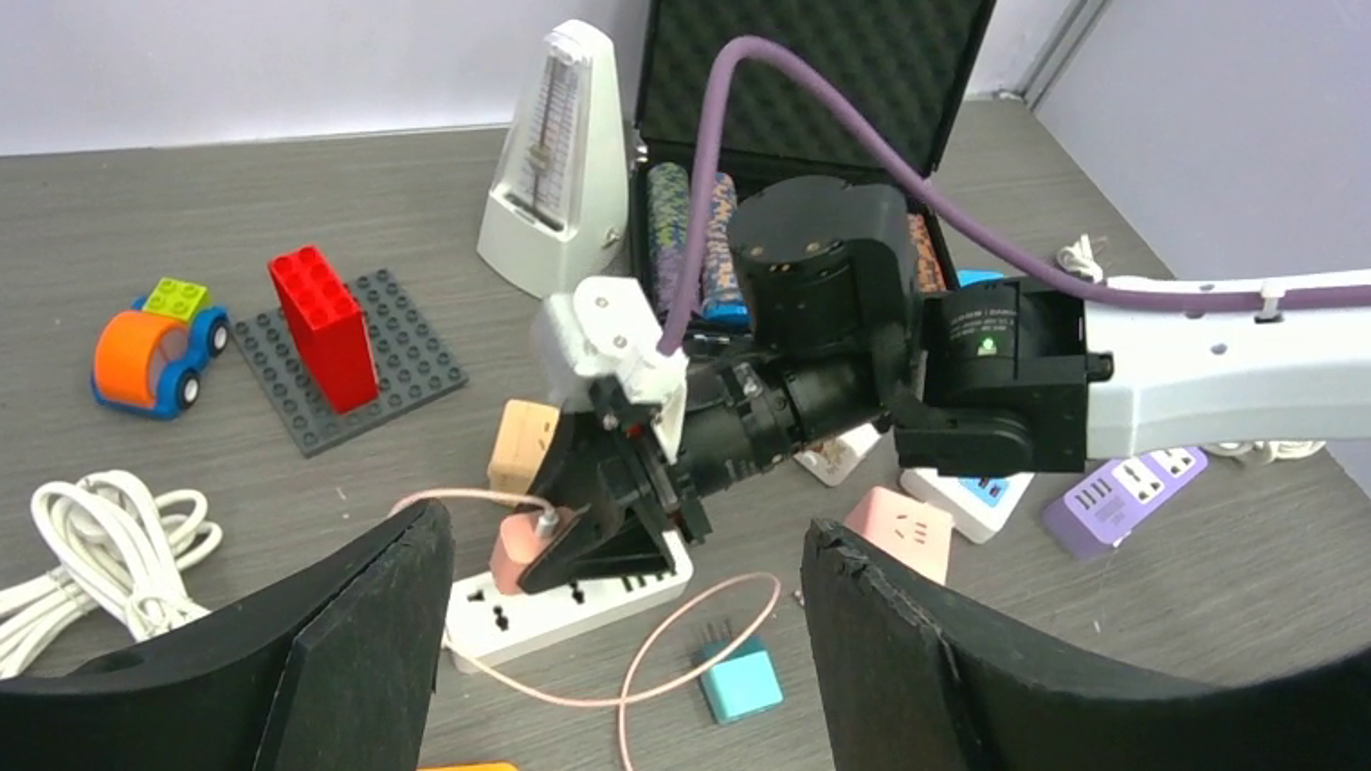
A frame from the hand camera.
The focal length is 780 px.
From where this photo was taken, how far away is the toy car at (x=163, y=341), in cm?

51.0 cm

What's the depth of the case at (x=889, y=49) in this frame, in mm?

698 mm

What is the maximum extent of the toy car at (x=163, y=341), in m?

0.098 m

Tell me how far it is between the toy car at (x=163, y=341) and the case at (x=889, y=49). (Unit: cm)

63.9 cm

